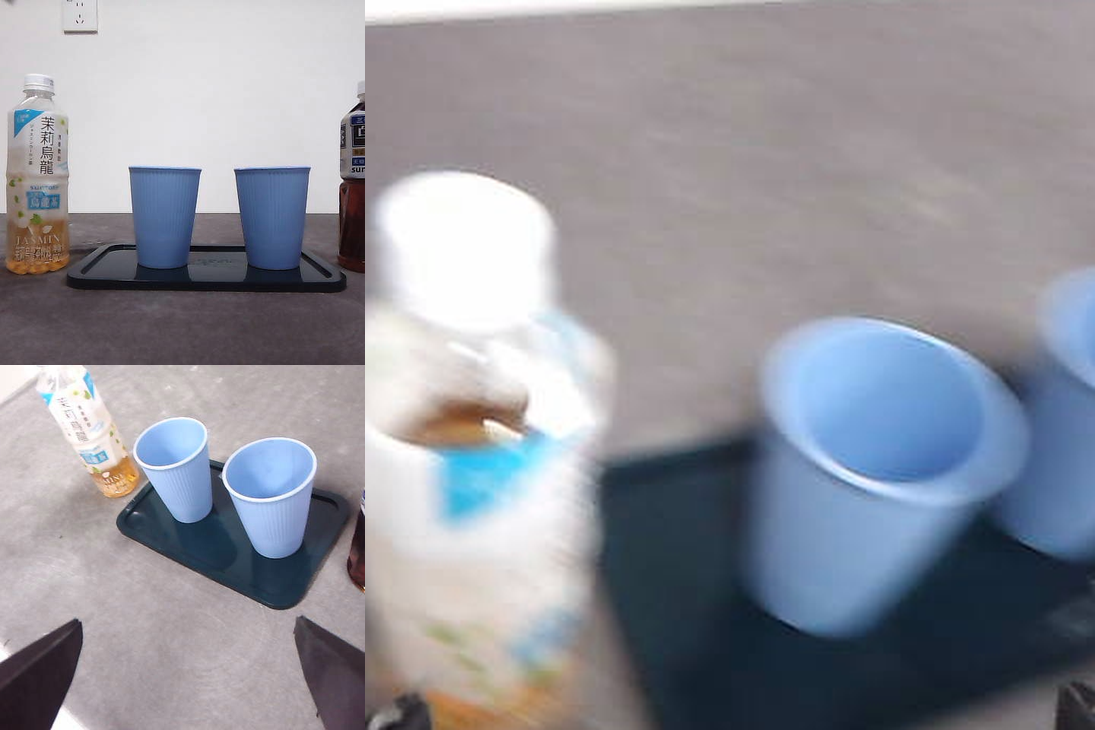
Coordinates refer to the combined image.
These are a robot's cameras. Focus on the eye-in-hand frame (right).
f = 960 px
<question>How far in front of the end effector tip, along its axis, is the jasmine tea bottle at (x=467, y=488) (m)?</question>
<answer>In the gripper's forward direction, the gap from the tips to the jasmine tea bottle at (x=467, y=488) measures 0.096 meters.</answer>
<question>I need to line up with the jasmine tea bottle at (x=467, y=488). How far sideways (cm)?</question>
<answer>The left-right offset of the jasmine tea bottle at (x=467, y=488) with respect to the end effector is 6.4 centimeters to the left.</answer>
